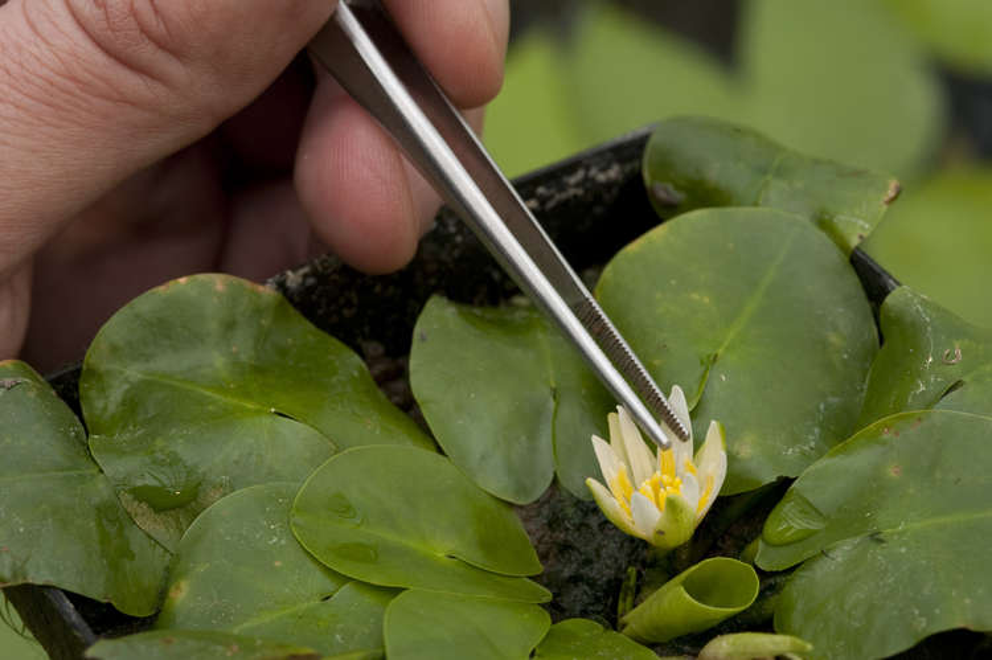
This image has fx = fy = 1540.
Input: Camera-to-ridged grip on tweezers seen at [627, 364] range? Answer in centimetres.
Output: 20.3 centimetres
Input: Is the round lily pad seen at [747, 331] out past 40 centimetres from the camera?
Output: no
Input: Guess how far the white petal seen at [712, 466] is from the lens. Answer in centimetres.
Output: 19.3 centimetres
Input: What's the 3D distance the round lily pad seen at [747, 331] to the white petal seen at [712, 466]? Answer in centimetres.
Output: 2.6 centimetres
